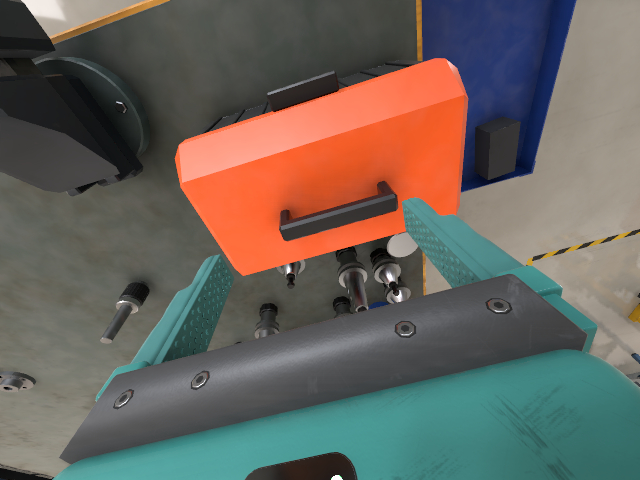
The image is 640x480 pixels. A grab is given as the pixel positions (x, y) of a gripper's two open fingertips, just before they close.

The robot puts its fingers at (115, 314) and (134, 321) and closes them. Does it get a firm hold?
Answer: No

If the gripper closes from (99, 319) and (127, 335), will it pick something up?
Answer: Yes

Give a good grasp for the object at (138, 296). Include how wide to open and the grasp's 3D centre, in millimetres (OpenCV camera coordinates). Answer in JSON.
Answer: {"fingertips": [[96, 322], [131, 329]], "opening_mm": 62, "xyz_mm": [-421, 177, 514]}

